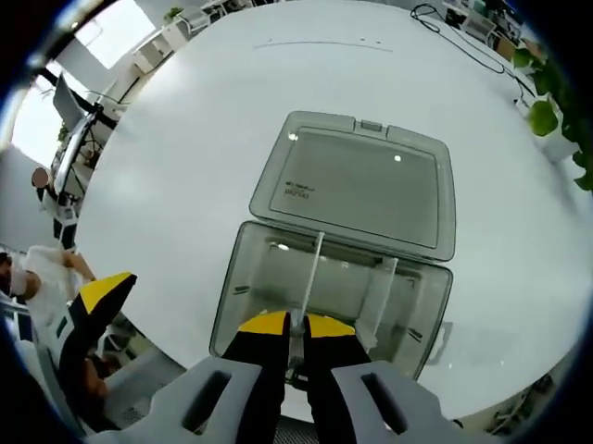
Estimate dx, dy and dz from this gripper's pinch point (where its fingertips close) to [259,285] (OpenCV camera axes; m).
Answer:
(-0.039, -0.007, 0.049)

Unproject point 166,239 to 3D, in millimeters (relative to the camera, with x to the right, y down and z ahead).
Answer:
(-166, 16, 209)

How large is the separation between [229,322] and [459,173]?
281mm

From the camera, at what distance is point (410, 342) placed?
0.125 metres

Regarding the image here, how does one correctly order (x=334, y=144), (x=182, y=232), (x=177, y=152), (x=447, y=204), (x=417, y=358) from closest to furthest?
(x=417, y=358)
(x=447, y=204)
(x=334, y=144)
(x=182, y=232)
(x=177, y=152)

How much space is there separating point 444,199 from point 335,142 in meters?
0.110

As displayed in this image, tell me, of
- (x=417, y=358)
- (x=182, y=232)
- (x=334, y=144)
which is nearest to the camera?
(x=417, y=358)

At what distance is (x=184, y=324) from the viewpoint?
0.181 metres

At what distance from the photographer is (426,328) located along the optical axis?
0.361 ft

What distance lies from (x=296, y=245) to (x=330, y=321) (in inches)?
3.45

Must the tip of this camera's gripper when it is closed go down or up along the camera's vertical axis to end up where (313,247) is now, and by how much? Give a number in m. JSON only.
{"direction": "up", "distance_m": 0.043}

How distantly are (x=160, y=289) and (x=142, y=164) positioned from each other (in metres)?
0.230

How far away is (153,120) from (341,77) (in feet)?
1.249

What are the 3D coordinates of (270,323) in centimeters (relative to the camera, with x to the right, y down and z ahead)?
(-1.4, 5.2, 9.4)

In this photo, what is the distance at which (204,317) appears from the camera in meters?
0.179

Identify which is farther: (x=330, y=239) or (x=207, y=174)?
(x=207, y=174)

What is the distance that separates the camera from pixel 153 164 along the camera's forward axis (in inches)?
9.83

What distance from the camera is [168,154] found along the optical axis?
0.245 m

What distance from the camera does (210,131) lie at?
235 millimetres

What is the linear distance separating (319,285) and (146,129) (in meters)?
0.443

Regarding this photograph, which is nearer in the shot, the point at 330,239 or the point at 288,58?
the point at 330,239

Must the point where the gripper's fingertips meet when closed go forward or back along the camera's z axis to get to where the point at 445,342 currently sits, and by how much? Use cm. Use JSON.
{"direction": "back", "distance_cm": 2.8}

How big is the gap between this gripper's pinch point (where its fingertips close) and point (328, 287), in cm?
4.6

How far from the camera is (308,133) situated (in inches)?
6.75

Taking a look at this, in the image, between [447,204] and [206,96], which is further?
[206,96]

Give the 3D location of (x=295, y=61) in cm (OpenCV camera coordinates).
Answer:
(-0.3, -28.1, 24.6)

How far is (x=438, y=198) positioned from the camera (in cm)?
13.5
